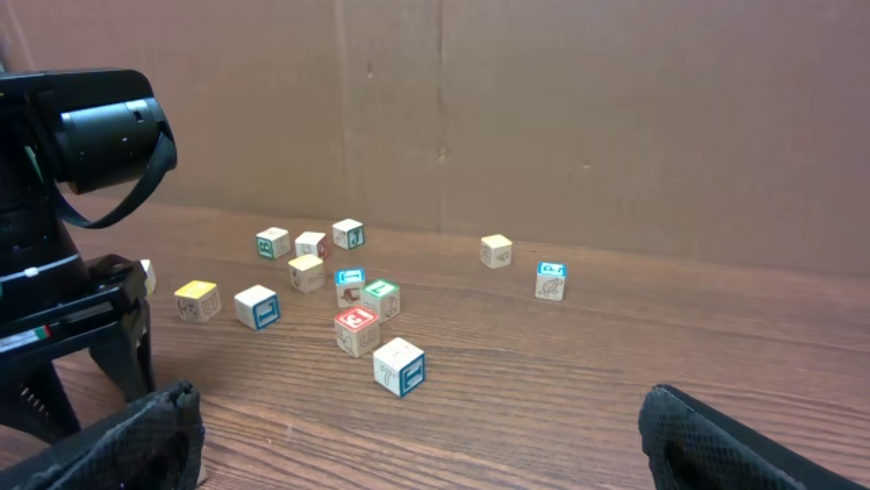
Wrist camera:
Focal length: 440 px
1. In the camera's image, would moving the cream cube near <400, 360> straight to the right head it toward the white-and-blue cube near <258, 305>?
No.
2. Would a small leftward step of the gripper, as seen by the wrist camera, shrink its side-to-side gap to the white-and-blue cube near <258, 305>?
Yes.
